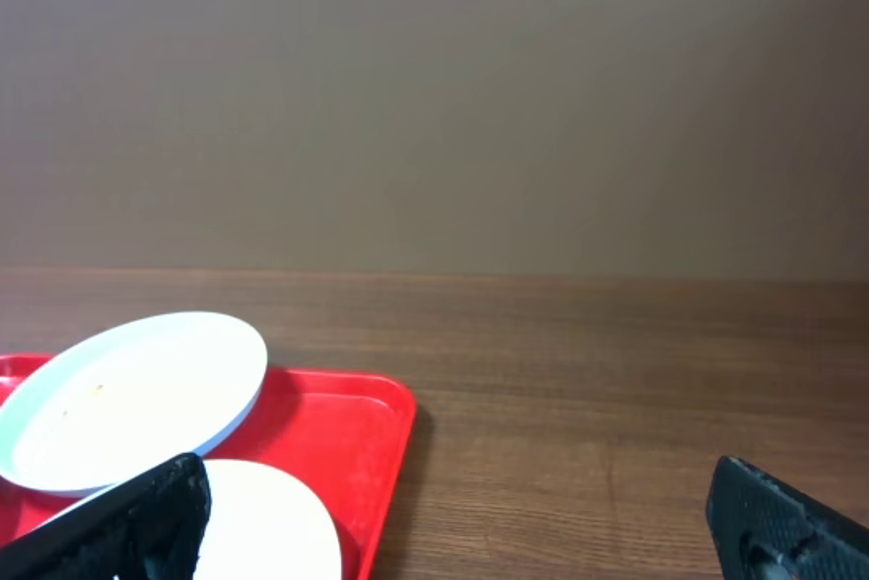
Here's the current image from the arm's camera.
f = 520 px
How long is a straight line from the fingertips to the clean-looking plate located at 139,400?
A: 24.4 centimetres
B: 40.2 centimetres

B: 40.2 centimetres

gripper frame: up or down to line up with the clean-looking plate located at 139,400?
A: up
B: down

B: down

